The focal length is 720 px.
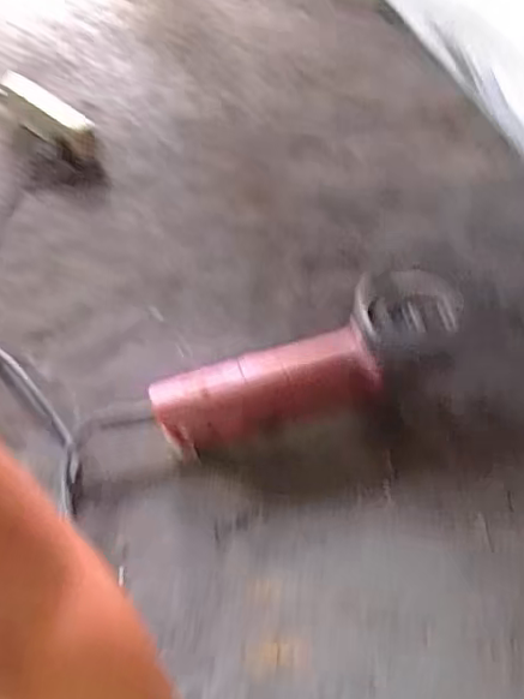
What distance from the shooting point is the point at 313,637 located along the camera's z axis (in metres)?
0.528

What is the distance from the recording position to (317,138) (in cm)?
93.2

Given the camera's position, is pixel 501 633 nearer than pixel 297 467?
Yes

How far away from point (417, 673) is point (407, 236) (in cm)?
48.0

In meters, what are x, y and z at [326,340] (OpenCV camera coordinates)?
(0.058, -0.008, 0.634)

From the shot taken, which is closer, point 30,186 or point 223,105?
point 30,186

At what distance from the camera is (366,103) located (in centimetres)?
106.7

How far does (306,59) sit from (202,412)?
68.9cm

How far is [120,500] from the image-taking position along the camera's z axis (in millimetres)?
609

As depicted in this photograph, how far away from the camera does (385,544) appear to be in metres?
0.566

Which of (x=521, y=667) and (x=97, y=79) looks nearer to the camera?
(x=521, y=667)

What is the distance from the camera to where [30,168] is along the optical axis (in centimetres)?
92.8

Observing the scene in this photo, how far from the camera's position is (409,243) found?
820mm

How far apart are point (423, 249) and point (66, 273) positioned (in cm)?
39.6

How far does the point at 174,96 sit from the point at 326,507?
682mm

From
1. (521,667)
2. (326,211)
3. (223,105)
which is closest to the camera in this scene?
(521,667)

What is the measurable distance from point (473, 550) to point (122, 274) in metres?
0.458

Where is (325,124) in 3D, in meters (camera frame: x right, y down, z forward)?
(0.085, -0.295, 0.953)

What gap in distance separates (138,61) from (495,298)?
67.7 centimetres

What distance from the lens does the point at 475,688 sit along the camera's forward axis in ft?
1.645

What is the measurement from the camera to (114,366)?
0.700 meters

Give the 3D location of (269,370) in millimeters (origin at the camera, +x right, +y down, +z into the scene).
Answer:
(7, 18, 629)

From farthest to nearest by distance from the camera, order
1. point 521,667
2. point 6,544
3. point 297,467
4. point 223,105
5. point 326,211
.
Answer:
point 223,105
point 326,211
point 297,467
point 521,667
point 6,544
